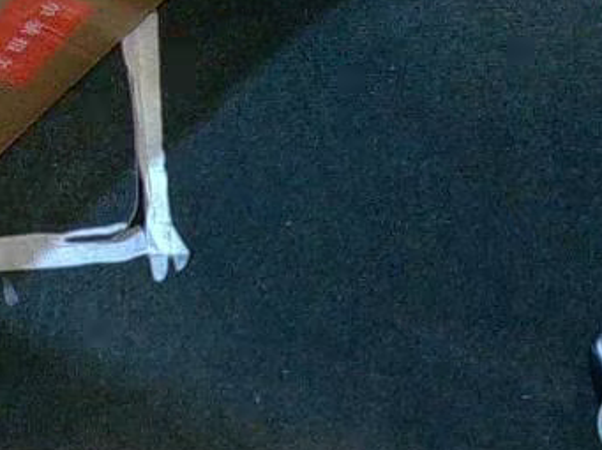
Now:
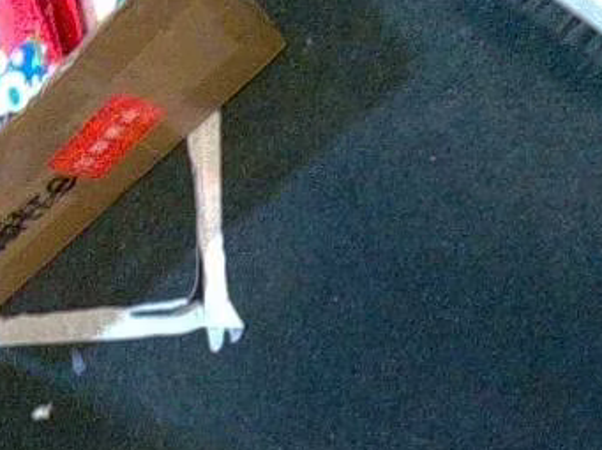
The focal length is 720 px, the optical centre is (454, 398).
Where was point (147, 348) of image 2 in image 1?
[85, 278]
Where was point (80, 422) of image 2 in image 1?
[14, 359]
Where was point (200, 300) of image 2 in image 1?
[141, 225]
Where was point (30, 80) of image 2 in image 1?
out of view
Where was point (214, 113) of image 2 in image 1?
[151, 14]
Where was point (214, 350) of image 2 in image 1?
[158, 279]
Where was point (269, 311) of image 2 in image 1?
[216, 236]
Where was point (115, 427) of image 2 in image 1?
[53, 364]
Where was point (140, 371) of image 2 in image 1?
[78, 302]
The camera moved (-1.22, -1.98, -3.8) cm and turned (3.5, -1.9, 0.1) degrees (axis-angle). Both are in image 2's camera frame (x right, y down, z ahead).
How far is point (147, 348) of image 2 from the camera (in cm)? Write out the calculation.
Match in image 1: (85, 278)
Lens distortion: small
With the camera's turn undone = (85, 278) rotated by (-3.5, 1.9, -0.1) degrees = (117, 325)
Disparity in x = 117 − 147 = -30 px
Pixels from centre = 117 − 454 = -337 px
Depth = (focal length × move right − pixels from centre × move ahead) ÷ disparity = (720 × (-1.22) − (-337) × (-3.8)) ÷ (-30) = (-878.4 − 1280.6) ÷ (-30) = -2159 ÷ (-30) = 72.0 cm
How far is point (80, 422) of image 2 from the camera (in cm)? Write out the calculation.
Match in image 1: (14, 359)
Lens distortion: small
With the camera's turn undone = (14, 359) rotated by (-3.5, 1.9, -0.1) degrees = (47, 404)
Disparity in x = 47 − 80 = -33 px
Pixels from centre = 47 − 454 = -407 px
Depth = (focal length × move right − pixels from centre × move ahead) ÷ disparity = (720 × (-1.22) − (-407) × (-3.8)) ÷ (-33) = (-878.4 − 1546.6) ÷ (-33) = -2425 ÷ (-33) = 73.5 cm
